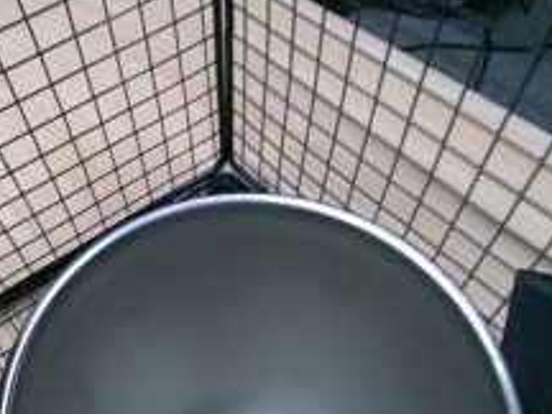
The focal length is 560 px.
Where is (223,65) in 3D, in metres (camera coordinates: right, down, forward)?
(-0.022, -0.057, 0.227)

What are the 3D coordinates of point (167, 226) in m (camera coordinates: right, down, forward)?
(-0.023, 0.004, 0.115)

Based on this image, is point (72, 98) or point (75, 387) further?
point (72, 98)

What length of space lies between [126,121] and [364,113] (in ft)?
0.420

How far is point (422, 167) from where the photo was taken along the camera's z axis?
28.1 cm

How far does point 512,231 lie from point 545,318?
0.631 ft

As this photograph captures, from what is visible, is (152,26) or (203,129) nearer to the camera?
(203,129)

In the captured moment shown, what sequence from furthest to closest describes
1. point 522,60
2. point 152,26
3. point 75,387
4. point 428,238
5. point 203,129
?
point 522,60
point 152,26
point 203,129
point 428,238
point 75,387

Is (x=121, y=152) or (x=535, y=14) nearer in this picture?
(x=121, y=152)

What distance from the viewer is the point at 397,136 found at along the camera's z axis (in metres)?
0.300

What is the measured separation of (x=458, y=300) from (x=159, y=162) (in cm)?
20.5

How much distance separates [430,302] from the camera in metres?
0.111

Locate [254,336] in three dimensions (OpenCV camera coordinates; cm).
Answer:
(-0.5, 3.0, 13.0)

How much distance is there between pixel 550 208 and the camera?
10.73 inches

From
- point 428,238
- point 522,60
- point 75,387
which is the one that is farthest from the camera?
point 522,60

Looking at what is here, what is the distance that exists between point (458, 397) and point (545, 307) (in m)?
0.031

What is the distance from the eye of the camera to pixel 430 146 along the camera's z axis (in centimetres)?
29.2

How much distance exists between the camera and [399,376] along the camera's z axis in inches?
4.62

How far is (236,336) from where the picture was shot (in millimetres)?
129

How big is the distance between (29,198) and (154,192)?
0.063 m

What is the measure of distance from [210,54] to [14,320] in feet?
0.642

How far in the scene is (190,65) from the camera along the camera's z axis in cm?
33.2

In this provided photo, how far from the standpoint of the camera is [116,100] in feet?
1.023
